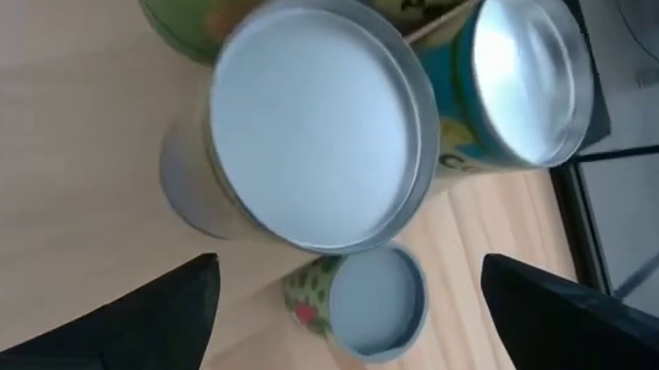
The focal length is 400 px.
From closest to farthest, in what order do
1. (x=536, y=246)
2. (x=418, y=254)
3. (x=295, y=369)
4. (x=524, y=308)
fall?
(x=524, y=308)
(x=295, y=369)
(x=418, y=254)
(x=536, y=246)

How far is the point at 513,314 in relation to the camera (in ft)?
0.302

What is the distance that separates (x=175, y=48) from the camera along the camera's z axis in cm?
18.3

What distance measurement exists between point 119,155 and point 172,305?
116mm

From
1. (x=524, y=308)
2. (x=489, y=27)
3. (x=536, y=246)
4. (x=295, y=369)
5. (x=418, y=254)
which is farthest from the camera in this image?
(x=536, y=246)

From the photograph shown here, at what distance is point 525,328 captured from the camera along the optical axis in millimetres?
88

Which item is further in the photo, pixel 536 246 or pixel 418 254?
pixel 536 246

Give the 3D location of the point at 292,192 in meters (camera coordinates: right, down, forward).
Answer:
(-0.009, 0.002, 0.103)

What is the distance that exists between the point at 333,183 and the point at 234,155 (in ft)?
0.091

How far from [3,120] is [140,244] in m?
0.070

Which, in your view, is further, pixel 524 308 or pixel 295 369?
pixel 295 369

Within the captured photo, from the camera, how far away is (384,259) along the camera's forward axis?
0.717ft

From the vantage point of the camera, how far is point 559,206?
1.267ft

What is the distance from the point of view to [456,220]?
1.037 ft

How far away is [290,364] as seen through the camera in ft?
0.782

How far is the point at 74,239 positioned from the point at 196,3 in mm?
105

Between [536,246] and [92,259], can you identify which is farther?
[536,246]

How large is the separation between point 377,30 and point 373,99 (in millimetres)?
21

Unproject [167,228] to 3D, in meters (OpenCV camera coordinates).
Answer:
(-0.072, 0.019, 0.175)

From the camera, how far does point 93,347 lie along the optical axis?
57 millimetres

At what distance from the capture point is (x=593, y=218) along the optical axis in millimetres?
383

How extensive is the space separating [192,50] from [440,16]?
0.107 metres

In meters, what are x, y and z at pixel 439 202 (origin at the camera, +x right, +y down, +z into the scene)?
(0.084, 0.014, 0.309)
